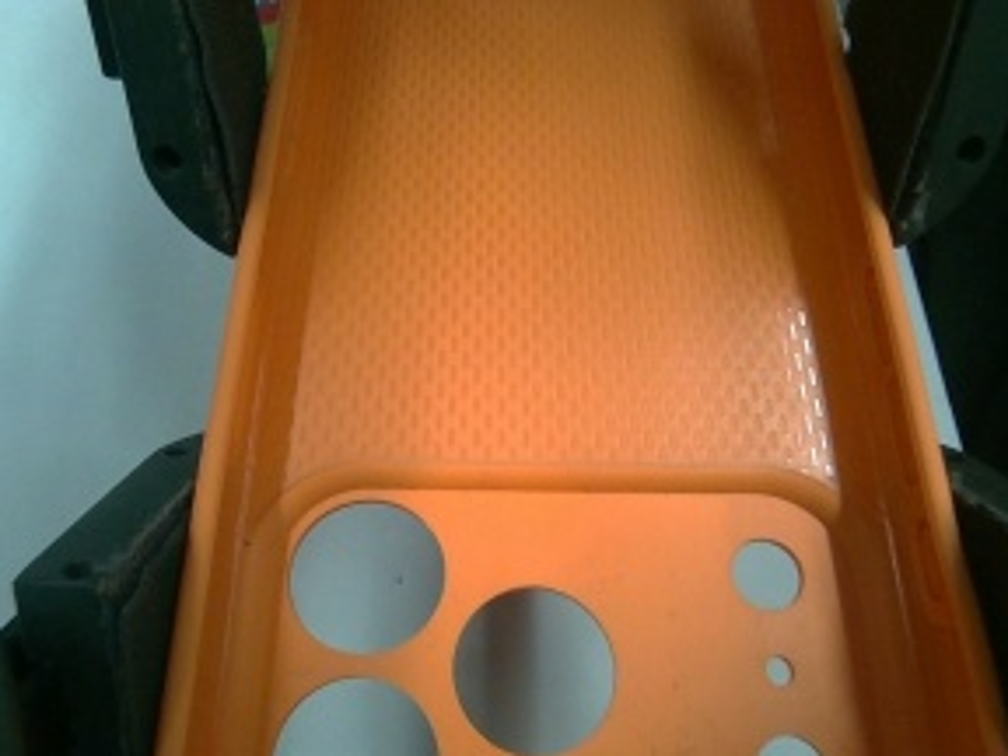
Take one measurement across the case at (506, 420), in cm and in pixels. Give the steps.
Actual size ~ 7.3 cm
Edge pixels: (211, 420), (929, 420)
Apparent size = 929 - 211 = 718 px
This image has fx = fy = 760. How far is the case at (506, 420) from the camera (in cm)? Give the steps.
Depth = focal length * actual size / apparent size = 760 * 7.3 / 718 = 7.7 cm
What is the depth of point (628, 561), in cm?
7.8
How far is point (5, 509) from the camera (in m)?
0.162
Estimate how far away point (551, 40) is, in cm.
11.0
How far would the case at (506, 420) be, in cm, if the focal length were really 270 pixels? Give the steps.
Depth = focal length * actual size / apparent size = 270 * 7.3 / 718 = 2.7 cm
